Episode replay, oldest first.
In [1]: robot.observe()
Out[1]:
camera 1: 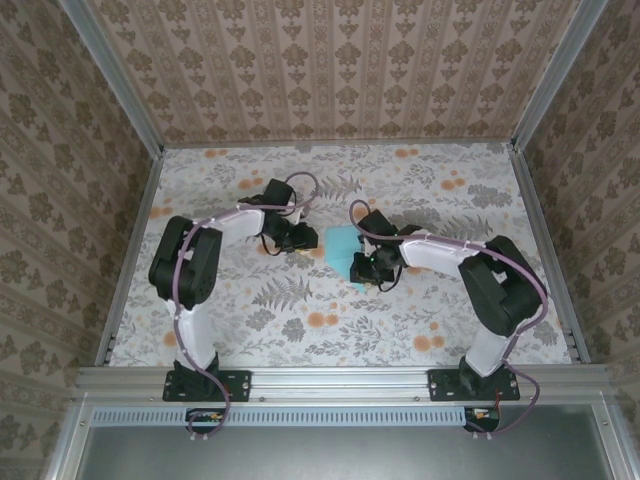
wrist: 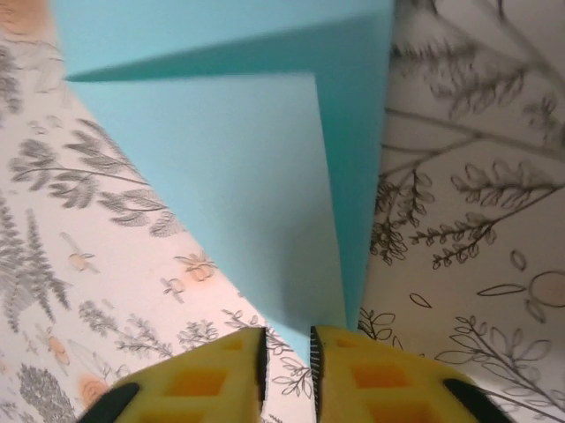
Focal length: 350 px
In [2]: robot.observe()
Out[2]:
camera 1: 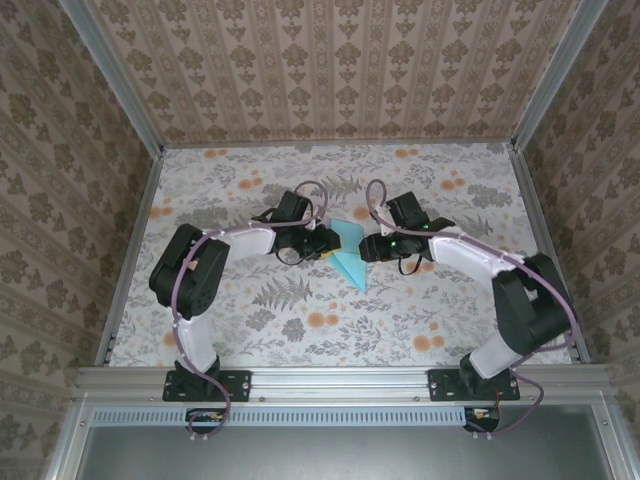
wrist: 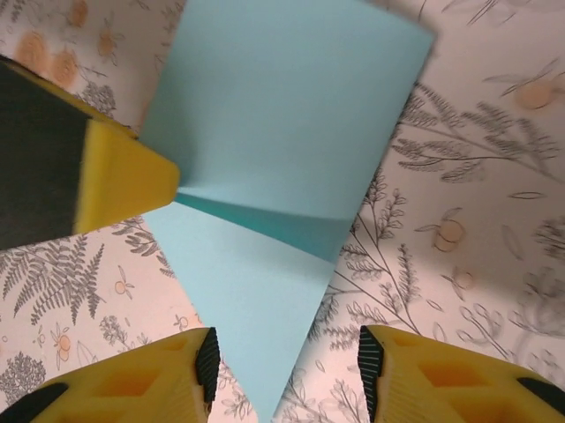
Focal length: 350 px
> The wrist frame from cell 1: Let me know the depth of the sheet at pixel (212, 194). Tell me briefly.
Roughly 100 mm.
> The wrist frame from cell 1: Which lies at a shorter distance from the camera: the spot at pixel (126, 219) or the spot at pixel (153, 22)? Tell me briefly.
The spot at pixel (153, 22) is closer to the camera.
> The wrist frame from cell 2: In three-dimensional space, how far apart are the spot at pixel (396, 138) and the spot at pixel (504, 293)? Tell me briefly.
I get 76 mm.
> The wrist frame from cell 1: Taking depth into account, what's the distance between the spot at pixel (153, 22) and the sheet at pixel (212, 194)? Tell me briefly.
Around 48 mm.
